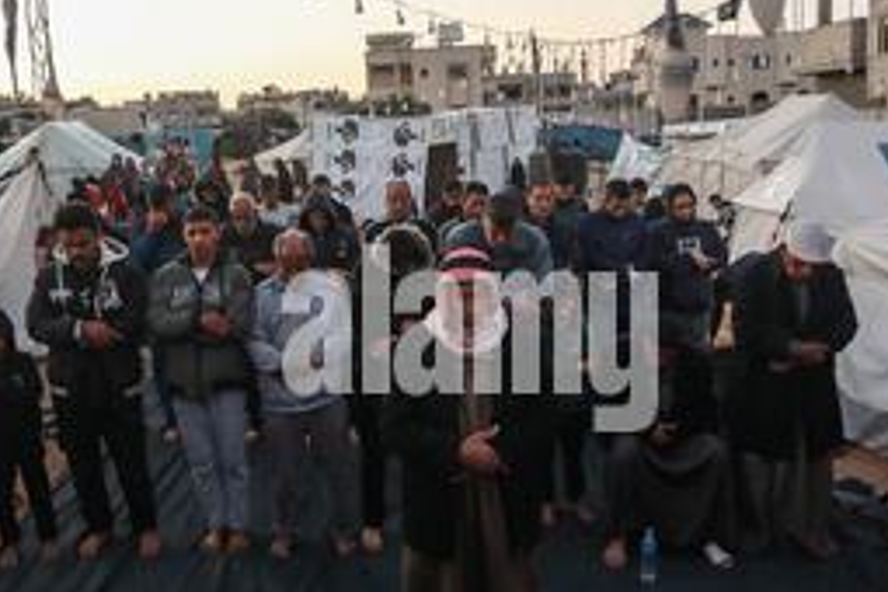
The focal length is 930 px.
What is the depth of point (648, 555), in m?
4.750
